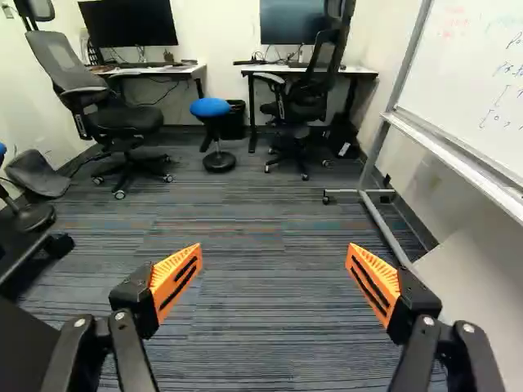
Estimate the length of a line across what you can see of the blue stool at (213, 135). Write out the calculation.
Physical span ≈ 60.5 cm
Edge pixels: (209, 98), (217, 171)
Apparent span = √((217 - 209)² + (171 - 98)²) = 73 px
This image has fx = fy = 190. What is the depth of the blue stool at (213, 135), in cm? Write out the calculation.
Depth = focal length · physical span / apparent span = 190 · 60.5 / 73 = 157.5 cm
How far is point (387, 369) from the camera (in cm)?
78.6
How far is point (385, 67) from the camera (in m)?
1.67
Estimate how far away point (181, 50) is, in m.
2.05
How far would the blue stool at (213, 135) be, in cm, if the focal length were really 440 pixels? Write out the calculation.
Depth = focal length · physical span / apparent span = 440 · 60.5 / 73 = 364.7 cm
